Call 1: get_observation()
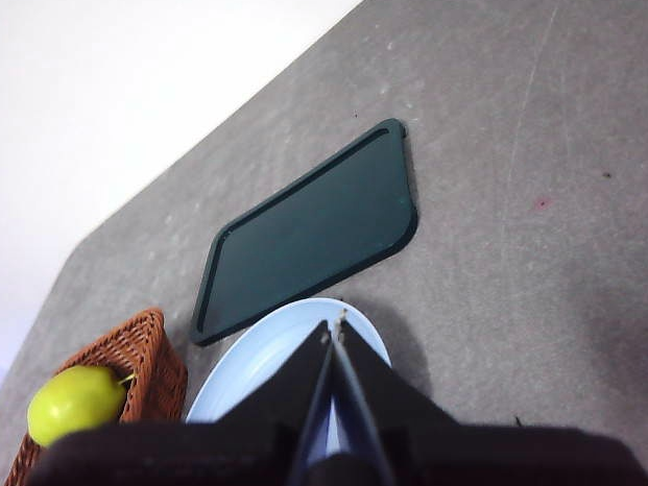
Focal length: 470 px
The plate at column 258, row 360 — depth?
38.1 cm
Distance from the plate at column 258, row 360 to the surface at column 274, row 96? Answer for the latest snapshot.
47.7 cm
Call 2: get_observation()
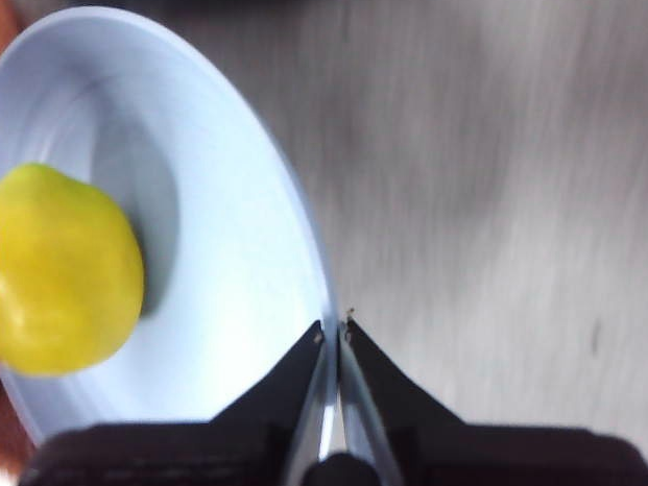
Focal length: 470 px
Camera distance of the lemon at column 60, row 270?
17.2 cm
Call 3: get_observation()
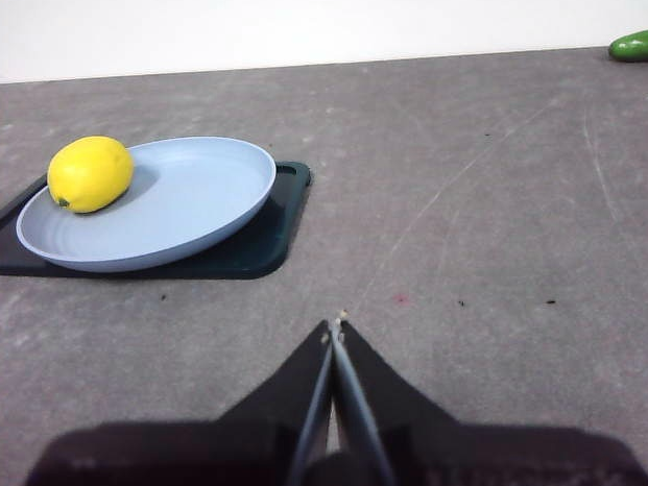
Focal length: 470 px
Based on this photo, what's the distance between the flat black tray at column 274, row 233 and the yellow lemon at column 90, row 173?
15.6 cm
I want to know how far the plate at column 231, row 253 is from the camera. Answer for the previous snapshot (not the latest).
17.0 cm
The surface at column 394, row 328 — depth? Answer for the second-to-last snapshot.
23.5 cm
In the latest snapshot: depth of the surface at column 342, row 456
11.4 cm
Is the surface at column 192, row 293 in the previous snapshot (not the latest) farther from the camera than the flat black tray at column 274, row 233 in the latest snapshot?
No
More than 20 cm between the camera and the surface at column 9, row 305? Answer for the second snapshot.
No
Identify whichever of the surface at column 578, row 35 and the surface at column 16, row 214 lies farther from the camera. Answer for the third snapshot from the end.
The surface at column 16, row 214
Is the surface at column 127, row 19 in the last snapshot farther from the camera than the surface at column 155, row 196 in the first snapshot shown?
No
